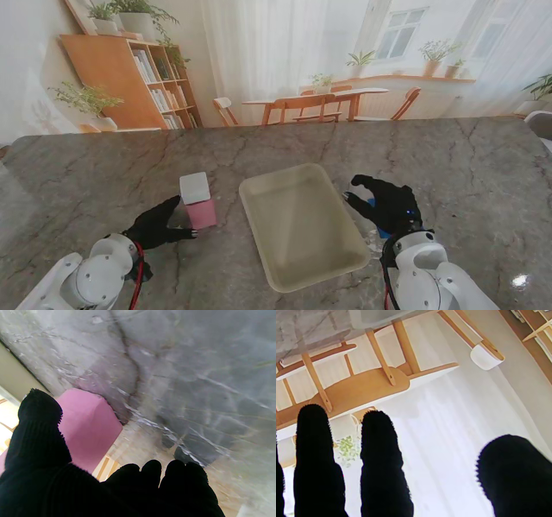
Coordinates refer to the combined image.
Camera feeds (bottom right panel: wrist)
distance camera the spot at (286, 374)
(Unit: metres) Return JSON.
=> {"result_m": 0.466}
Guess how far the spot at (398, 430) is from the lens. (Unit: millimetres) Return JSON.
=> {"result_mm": 480}
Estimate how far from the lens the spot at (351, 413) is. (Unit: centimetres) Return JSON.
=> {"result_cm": 47.0}
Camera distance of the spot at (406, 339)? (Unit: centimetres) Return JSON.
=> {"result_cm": 52.9}
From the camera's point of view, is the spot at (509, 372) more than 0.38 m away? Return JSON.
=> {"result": true}
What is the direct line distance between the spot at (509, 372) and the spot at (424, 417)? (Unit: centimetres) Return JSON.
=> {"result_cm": 17.2}
